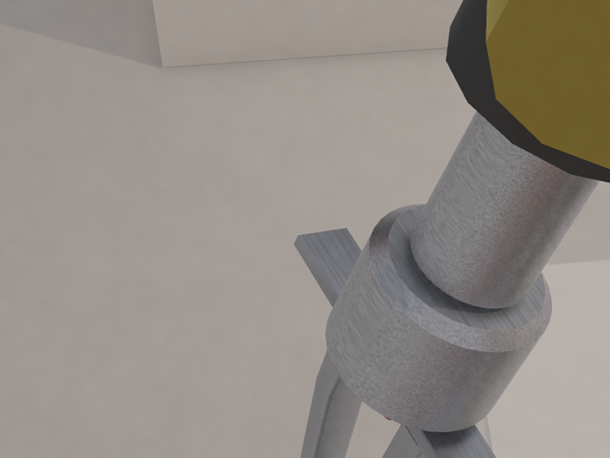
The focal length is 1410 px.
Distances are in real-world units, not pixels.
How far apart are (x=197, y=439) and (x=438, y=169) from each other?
1.696ft

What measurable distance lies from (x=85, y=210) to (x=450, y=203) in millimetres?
1558

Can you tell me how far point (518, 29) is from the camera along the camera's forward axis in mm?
335

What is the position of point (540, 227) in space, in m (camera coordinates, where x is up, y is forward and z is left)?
(0.000, 0.422, -0.070)

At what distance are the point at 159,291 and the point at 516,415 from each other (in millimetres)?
1070

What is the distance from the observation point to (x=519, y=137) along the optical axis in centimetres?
38.1

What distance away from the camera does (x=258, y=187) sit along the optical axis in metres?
1.968

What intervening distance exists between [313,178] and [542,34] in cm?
164.0

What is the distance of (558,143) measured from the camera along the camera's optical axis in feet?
1.223

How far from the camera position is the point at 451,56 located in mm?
398

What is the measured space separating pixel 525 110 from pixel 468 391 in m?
0.126

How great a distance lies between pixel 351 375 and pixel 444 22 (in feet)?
5.307

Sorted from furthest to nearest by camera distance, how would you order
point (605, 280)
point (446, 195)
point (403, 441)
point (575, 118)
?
point (605, 280), point (403, 441), point (446, 195), point (575, 118)

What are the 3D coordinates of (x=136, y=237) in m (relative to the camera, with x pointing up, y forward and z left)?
(-0.012, 1.927, 0.230)

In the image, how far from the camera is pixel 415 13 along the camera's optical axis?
6.609 ft

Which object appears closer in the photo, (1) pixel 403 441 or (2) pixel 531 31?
(2) pixel 531 31

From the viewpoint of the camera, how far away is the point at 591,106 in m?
0.358

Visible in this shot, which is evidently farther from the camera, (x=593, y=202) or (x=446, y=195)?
(x=593, y=202)

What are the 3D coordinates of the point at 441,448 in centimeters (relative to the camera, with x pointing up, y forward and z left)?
(-7.3, 47.3, -4.6)

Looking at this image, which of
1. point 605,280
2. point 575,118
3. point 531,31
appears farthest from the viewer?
point 605,280

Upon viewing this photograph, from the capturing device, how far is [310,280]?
6.202 ft

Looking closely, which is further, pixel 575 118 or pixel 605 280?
pixel 605 280

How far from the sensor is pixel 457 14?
40.8 centimetres
